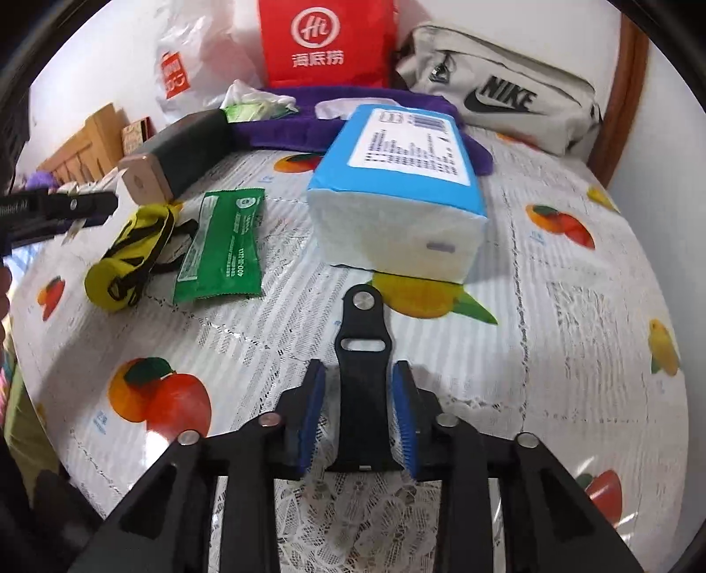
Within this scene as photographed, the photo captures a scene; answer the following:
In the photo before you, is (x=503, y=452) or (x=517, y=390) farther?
(x=517, y=390)

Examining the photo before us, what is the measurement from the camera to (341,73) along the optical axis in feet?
1.12

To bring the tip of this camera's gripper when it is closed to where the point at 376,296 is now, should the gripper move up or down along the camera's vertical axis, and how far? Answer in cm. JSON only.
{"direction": "up", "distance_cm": 3.8}

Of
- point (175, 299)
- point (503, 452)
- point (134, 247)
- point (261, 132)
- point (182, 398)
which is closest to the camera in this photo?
point (503, 452)

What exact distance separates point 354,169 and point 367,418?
11.9 cm

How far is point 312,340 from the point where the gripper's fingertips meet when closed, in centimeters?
3.0

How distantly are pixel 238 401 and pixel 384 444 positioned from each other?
0.07 metres

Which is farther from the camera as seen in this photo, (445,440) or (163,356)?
(163,356)

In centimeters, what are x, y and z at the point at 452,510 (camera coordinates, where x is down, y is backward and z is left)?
(4.7, -4.4, -2.1)

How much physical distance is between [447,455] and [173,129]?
350mm

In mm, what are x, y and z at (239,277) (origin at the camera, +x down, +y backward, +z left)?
(-13, -149, 70)

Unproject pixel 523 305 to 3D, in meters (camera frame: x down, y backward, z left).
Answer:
(0.004, -0.148, -0.104)

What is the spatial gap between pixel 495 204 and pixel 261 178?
21.8 centimetres

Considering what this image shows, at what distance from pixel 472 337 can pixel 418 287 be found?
0.04 metres

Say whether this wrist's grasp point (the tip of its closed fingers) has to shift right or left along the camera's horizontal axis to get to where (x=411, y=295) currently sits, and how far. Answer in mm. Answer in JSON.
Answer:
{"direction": "right", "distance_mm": 29}

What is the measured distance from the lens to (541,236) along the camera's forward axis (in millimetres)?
189

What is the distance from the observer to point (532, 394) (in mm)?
115

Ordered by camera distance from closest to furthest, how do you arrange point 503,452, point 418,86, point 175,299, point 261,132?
point 503,452 < point 175,299 < point 261,132 < point 418,86

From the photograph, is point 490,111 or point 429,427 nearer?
point 429,427

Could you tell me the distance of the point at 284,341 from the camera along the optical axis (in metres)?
0.13

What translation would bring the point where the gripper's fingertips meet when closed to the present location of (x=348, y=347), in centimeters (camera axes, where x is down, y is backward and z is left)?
(-1.3, -0.2, 0.6)

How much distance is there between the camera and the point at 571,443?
0.10 metres

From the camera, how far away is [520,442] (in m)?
0.06

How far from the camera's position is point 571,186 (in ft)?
0.85

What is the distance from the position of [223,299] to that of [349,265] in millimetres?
79

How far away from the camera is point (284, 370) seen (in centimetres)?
12.5

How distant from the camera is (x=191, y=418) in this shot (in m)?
0.11
